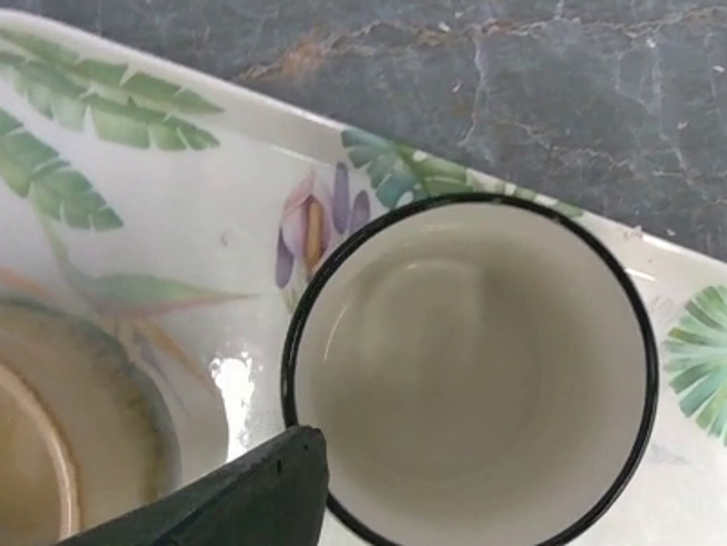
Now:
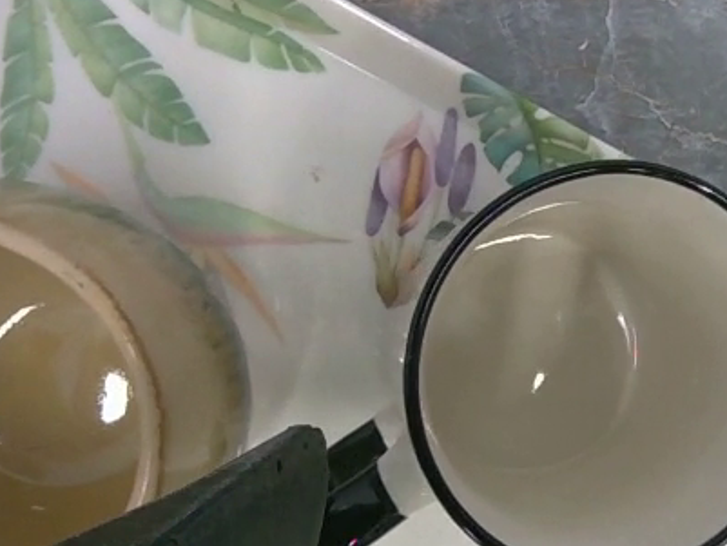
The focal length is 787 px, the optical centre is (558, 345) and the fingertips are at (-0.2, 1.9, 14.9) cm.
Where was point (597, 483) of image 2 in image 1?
[509, 483]
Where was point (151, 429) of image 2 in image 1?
[69, 484]
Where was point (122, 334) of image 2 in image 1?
[31, 405]
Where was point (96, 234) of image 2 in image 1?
[5, 323]
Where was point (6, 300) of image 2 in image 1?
out of view
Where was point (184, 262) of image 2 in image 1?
[97, 336]
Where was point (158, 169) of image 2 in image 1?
[79, 255]
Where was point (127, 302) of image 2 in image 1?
[38, 378]
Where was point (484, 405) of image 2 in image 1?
[402, 427]
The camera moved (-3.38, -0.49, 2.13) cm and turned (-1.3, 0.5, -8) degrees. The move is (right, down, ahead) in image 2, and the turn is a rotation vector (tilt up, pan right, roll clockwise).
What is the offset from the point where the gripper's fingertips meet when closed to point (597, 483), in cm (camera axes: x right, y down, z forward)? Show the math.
Match in image 1: (509, 483)
Lens distortion: small
Without the rotation = (509, 483) rotated by (1.3, -0.5, 8) degrees = (485, 456)
Parallax in x = 485 - 597 = -112 px
Pixels from centre = 485 - 558 = -73 px
Depth = (focal length * move right - pixels from centre * move ahead) / parallax = (787 * (-3.38) - (-73) * 2.13) / (-112) = (-2660.06 - (-155.49)) / (-112) = -2504.57 / (-112) = 22.4 cm
Right of the camera = (x - centre x) * depth / focal length = (597 - 558) * 22.4 / 787 = 1.1 cm
Down from the camera = (y - centre y) * depth / focal length = (483 - 345) * 22.4 / 787 = 3.9 cm
Offset = (right, down, depth) - fingertips = (1.1, 3.9, 22.4) - (-0.2, 1.9, 14.9) = (1.3, 2.0, 7.5) cm
Between the fingers? no
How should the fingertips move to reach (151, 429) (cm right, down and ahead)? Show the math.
Match in image 1: (69, 484)
Lens distortion: small
Without the rotation = (69, 484) rotated by (1.3, -0.5, 8) degrees = (47, 396)
Parallax in x = 47 - 151 = -104 px
Pixels from centre = 47 - 558 = -511 px
Depth = (focal length * move right - pixels from centre * move ahead) / parallax = (787 * (-3.38) - (-511) * 2.13) / (-104) = (-2660.06 - (-1088.43)) / (-104) = -1571.63 / (-104) = 15.1 cm
Right of the camera = (x - centre x) * depth / focal length = (151 - 558) * 15.1 / 787 = -7.8 cm
Down from the camera = (y - centre y) * depth / focal length = (429 - 345) * 15.1 / 787 = 1.6 cm
Offset = (right, down, depth) - fingertips = (-7.8, 1.6, 15.1) - (-0.2, 1.9, 14.9) = (-7.6, -0.3, 0.2) cm
Between the fingers? no
